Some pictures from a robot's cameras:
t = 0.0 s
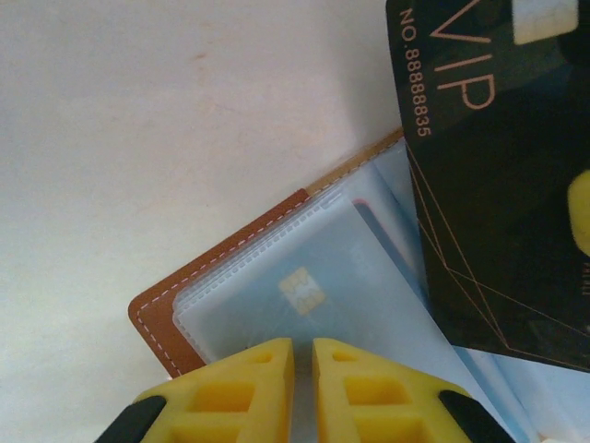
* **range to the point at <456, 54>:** 7 cm
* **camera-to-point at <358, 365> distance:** 7 cm
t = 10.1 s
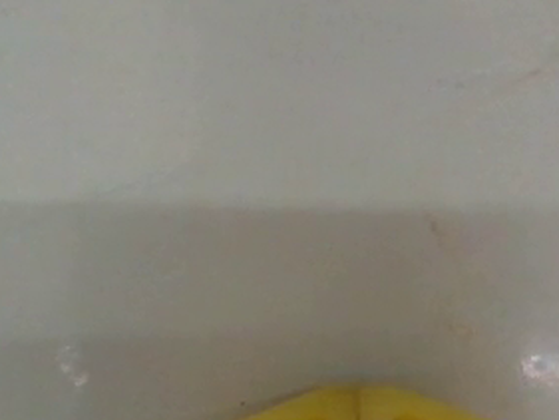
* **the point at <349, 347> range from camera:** 9 cm
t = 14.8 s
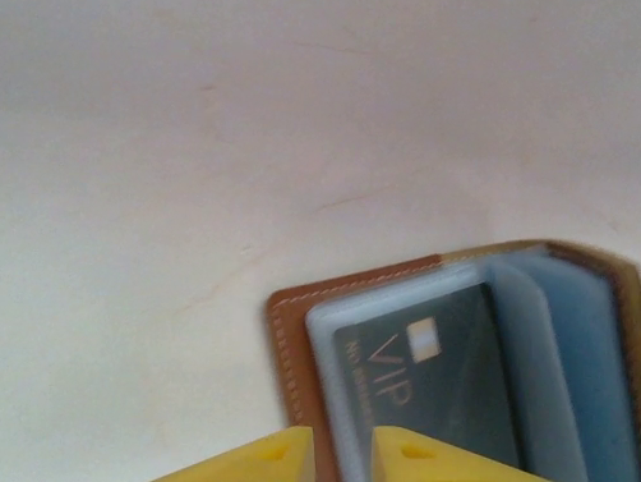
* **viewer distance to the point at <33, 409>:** 12 cm
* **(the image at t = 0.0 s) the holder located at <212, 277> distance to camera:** 10 cm
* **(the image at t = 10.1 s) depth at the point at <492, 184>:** 9 cm
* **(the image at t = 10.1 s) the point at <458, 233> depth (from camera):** 9 cm
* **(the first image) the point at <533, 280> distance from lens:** 8 cm
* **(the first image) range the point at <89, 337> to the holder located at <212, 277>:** 4 cm
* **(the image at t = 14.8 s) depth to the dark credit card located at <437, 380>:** 15 cm
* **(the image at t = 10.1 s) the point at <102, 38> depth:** 8 cm
